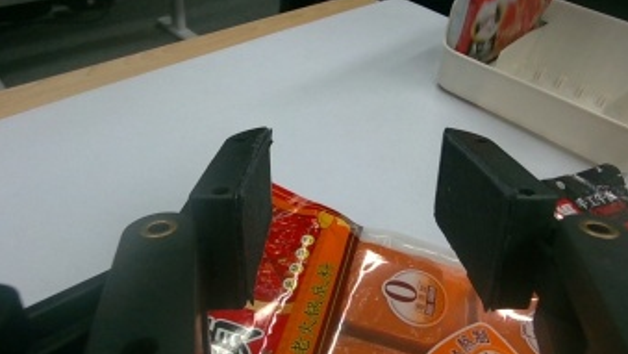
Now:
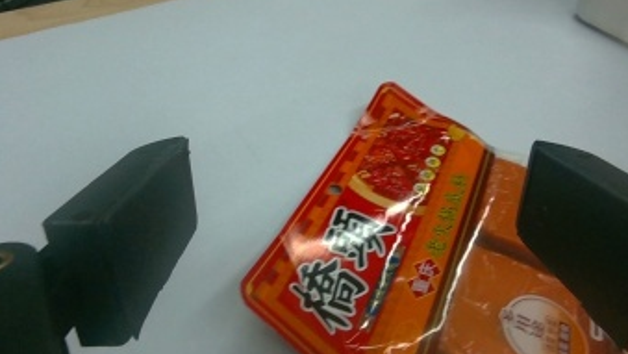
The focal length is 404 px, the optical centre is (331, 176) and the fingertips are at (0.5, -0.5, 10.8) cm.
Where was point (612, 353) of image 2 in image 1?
out of view
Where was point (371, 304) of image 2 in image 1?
out of view
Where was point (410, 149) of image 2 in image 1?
[281, 242]
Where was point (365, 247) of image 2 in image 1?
out of view
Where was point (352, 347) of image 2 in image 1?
out of view
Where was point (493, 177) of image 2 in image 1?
[356, 263]
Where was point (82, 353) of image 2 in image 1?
out of view
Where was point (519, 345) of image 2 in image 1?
out of view
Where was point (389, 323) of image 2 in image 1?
out of view
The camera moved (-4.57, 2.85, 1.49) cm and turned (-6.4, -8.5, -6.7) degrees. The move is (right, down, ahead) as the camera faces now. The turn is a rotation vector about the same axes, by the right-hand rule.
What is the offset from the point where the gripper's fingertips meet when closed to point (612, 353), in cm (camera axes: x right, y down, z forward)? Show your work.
In image 1: out of view, so can't triangulate
Depth by eye ≈ 17.0 cm
Right of the camera ≈ 12.0 cm
Down from the camera ≈ 7.5 cm
From the fingertips = (right, down, depth) - fingertips = (12.0, 7.5, 17.0) - (0.5, -0.5, 10.8) = (11.5, 8.0, 6.2) cm
Would the fingertips close on that exact spot? no
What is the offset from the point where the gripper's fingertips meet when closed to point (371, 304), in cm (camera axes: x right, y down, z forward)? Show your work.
In image 1: out of view, so can't triangulate
Depth by eye ≈ 18.4 cm
Right of the camera = (x - centre x) · depth / focal length = (371 - 331) · 18.4 / 404 = 1.8 cm
Down from the camera = (y - centre y) · depth / focal length = (304 - 176) · 18.4 / 404 = 5.8 cm
From the fingertips = (right, down, depth) - fingertips = (1.8, 5.8, 18.4) - (0.5, -0.5, 10.8) = (1.3, 6.3, 7.6) cm
Would the fingertips close on that exact spot? no
